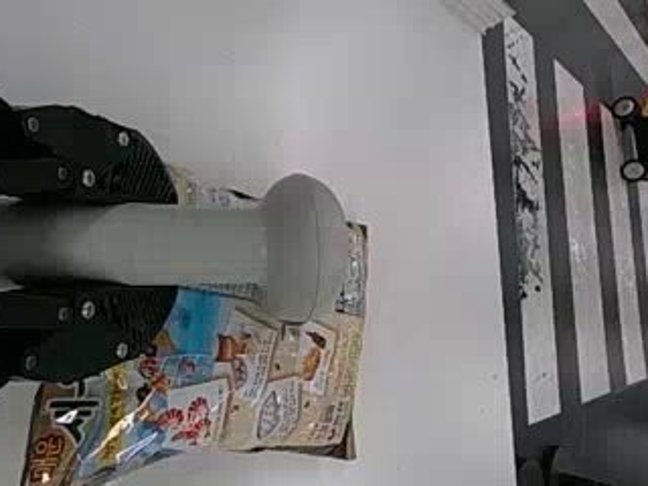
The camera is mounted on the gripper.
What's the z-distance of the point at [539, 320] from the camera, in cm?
239.2 cm
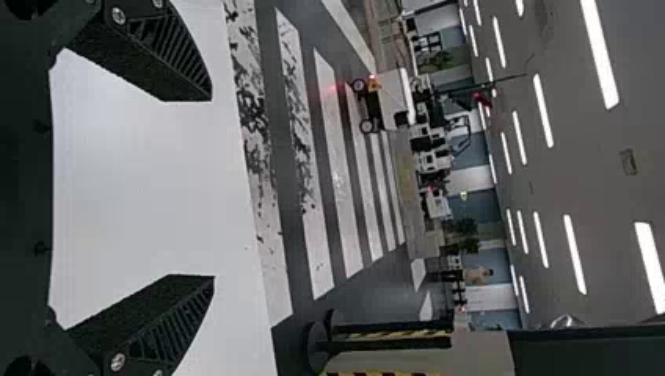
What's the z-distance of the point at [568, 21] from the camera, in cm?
414.3 cm
